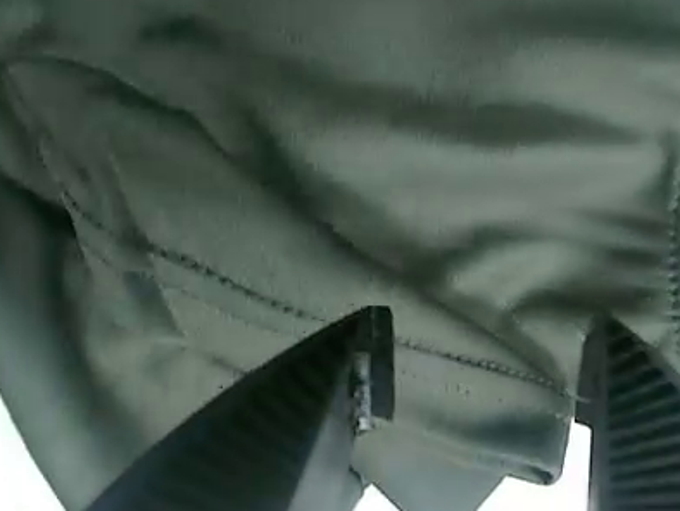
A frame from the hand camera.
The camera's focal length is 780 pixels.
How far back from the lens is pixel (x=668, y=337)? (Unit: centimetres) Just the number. 18.1
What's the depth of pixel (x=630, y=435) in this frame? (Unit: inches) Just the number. 3.9
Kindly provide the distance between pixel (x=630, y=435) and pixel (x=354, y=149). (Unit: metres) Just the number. 0.089
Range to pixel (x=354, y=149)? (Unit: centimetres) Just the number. 16.7
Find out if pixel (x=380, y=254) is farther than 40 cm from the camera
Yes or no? No.
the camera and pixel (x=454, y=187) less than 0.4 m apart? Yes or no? Yes.
